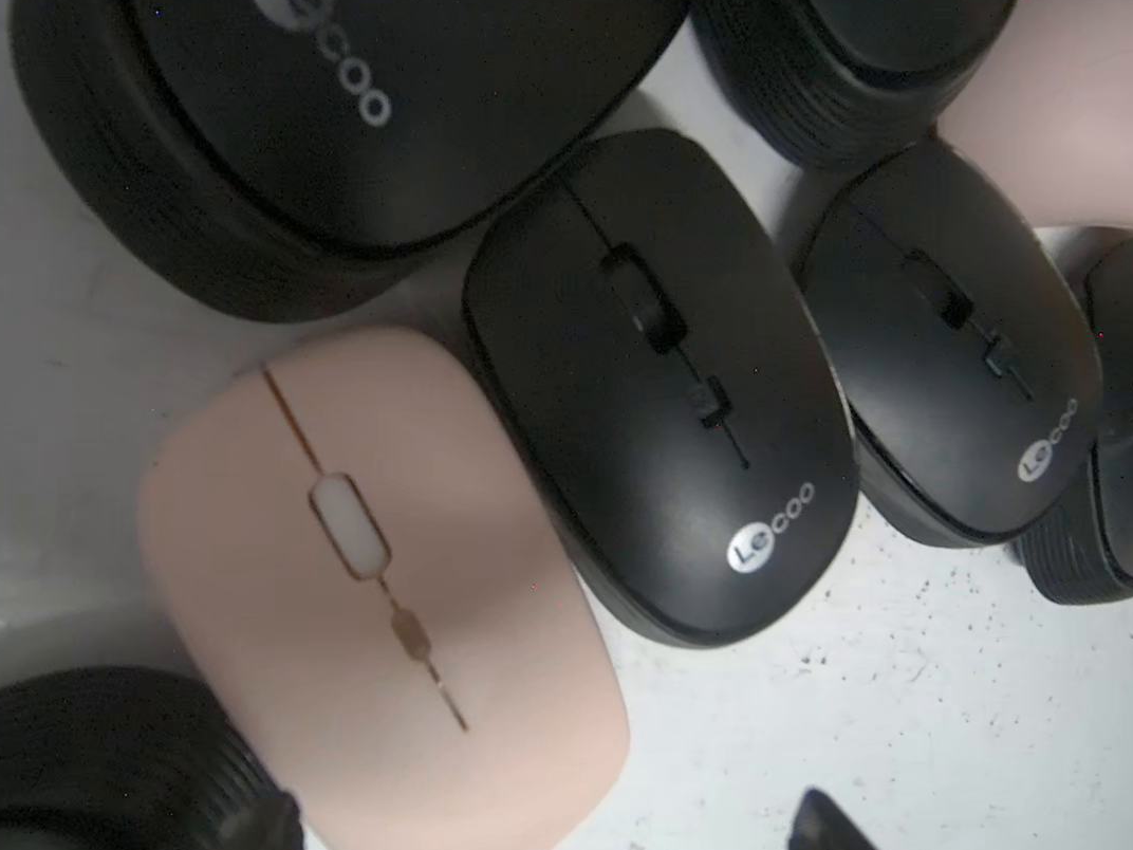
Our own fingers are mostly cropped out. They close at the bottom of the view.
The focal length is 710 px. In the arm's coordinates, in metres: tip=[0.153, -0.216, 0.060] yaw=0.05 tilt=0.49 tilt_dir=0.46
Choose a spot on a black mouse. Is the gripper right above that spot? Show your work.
Black mouse: pixel (647, 344)
Going straight down, the gripper lands at: (474, 712)
Offset right in the picture ≈ 0.032 m
Offset up in the picture ≈ 0.053 m
Picture right, in the arm's axes = (cos(yaw), sin(yaw)) = (cos(0.05), sin(0.05)) = (0.999, 0.050)
Picture up, in the arm's axes = (-sin(yaw), cos(yaw)) = (-0.050, 0.999)
Move = offset right · picture right + offset up · picture up = 0.032 · (0.999, 0.050) + 0.053 · (-0.050, 0.999) = (0.029, 0.055) m
Target = tip + move = (0.153, -0.216) + (0.029, 0.055) = (0.182, -0.161) m
Length of the move = √(0.029² + 0.055²) = 0.062 m
Lined up (within 0.02 m)? 0.062 ≥ 0.02, so no
